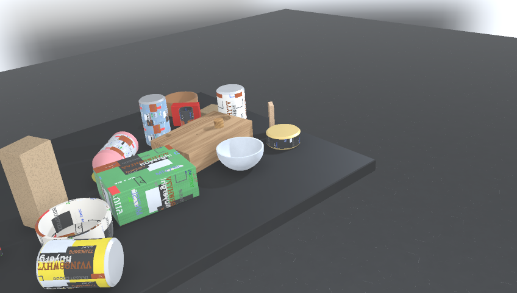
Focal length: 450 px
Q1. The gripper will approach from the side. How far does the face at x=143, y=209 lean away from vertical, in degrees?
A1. 0

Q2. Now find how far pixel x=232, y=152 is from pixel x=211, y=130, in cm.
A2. 7.9

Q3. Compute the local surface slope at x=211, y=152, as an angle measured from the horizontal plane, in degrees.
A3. 90

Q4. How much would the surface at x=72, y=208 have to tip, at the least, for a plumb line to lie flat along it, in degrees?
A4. 2

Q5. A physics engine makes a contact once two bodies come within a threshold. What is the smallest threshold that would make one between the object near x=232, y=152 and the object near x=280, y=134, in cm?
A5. 5.0

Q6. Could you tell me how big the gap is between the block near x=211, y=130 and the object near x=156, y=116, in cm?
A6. 3.8

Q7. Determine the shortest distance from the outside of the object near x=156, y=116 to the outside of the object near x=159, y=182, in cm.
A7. 14.1

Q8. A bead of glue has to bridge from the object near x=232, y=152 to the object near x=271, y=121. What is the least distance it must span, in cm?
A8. 10.8

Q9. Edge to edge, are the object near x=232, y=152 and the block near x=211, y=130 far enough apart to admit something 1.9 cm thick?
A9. no

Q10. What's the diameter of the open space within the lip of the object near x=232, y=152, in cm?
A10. 10.0

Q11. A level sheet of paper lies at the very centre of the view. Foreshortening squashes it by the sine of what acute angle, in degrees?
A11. 26

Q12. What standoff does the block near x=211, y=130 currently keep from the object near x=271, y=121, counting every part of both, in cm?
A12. 4.7

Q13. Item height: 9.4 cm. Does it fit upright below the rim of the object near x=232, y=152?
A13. no

